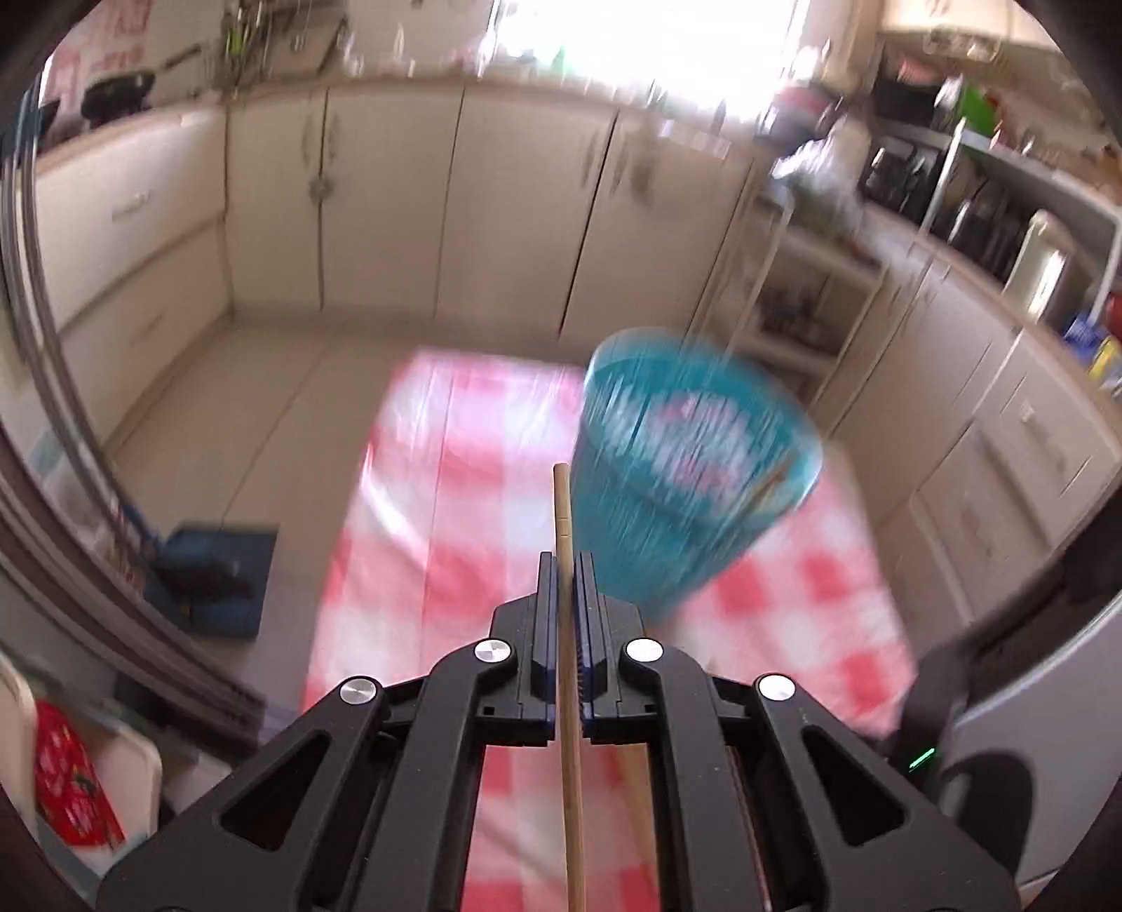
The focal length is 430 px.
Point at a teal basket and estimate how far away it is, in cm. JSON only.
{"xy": [695, 451], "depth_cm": 28.7}
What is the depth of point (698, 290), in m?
1.121
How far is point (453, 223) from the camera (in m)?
0.991
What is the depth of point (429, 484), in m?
0.338
